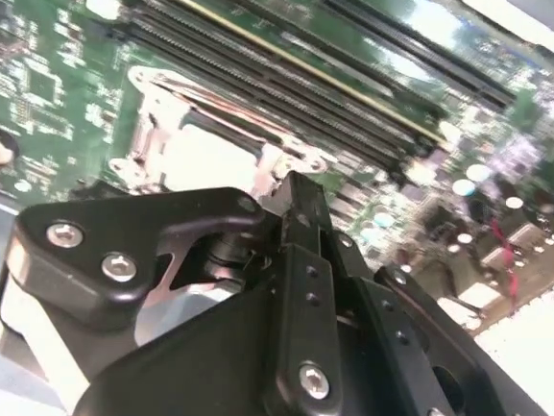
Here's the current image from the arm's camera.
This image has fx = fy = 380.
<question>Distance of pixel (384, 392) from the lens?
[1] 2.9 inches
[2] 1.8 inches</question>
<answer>1</answer>
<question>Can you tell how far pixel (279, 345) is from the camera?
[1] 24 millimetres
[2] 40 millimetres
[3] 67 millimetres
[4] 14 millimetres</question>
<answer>3</answer>
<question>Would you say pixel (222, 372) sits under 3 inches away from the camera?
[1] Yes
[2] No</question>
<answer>1</answer>
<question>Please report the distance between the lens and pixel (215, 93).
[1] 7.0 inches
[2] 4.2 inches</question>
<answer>1</answer>
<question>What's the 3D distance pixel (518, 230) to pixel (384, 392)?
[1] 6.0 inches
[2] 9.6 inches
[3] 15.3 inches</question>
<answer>1</answer>
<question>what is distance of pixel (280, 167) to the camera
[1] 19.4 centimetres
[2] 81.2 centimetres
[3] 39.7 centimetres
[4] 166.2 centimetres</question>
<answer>1</answer>
